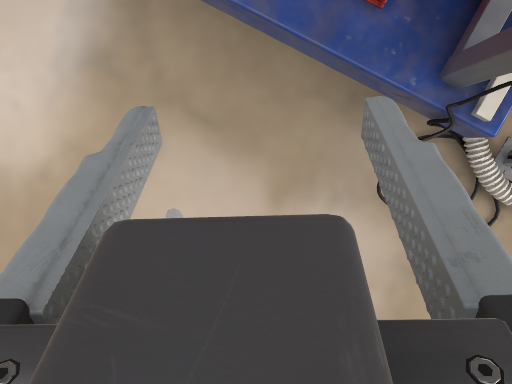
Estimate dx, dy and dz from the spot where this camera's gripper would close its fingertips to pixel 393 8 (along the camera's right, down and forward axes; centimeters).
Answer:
(28.9, -36.0, 71.3)

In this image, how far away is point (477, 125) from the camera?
2.952ft

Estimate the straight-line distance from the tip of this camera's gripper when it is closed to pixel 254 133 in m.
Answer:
0.97

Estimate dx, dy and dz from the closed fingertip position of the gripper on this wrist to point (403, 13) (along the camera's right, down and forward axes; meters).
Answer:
(0.311, -0.349, 0.714)

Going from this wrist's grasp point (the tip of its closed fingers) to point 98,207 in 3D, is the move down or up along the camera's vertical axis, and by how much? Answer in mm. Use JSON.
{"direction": "down", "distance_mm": 32}

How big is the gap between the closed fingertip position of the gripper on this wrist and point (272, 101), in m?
0.98

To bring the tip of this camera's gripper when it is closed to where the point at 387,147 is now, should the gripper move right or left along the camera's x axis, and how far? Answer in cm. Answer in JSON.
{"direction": "right", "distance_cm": 3.9}

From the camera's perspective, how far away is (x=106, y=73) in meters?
1.13

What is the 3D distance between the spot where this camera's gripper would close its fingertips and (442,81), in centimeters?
85.4

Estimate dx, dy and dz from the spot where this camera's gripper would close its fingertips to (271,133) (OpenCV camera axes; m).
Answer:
(0.041, -0.131, 0.964)

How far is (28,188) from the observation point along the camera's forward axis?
3.876 feet

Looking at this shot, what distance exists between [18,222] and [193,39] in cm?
72.0

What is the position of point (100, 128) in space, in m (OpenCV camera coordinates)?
(-0.431, -0.176, 1.151)

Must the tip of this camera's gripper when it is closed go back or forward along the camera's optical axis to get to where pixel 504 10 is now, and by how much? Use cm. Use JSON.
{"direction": "forward", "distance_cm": 65.2}

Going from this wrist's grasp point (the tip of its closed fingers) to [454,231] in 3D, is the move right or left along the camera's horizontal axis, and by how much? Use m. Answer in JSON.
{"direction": "right", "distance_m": 0.043}

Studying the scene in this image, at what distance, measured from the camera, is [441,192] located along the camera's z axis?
105mm

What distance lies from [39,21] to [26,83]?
17.0cm

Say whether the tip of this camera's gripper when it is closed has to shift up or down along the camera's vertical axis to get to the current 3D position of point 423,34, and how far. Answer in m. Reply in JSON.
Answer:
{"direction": "up", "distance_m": 0.306}

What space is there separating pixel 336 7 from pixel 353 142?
0.36m

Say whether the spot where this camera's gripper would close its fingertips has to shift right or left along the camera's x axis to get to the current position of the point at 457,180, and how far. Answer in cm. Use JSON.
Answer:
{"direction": "right", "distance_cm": 5.2}
